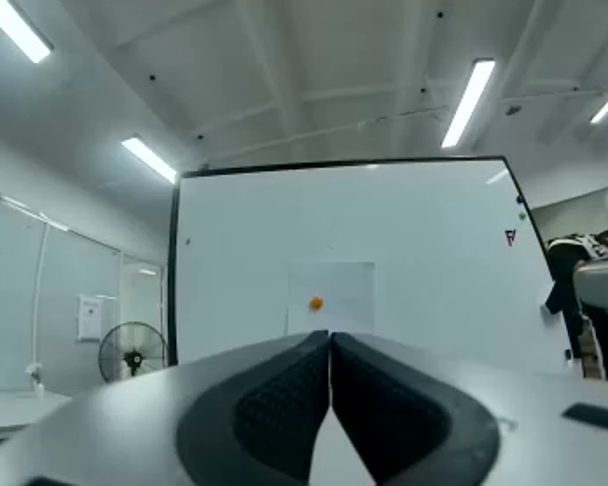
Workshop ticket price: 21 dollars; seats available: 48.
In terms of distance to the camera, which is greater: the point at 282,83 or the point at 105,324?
point at 105,324

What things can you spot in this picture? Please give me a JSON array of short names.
["whiteboard", "sheet of paper", "small orange object", "fan", "ceiling lights", "black gripper fingers", "person"]

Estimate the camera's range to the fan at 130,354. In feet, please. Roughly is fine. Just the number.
11

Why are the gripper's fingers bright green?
They aren't green; the gripper's fingers are black.

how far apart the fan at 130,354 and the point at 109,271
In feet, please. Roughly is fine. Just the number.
4

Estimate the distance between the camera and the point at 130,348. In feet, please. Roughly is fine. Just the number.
11

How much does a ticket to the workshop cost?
21 dollars

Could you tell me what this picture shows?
A black two-fingered gripper points toward a large whiteboard in a white room with bright ceiling lights, with a fan off to the left and part of a person at the right.

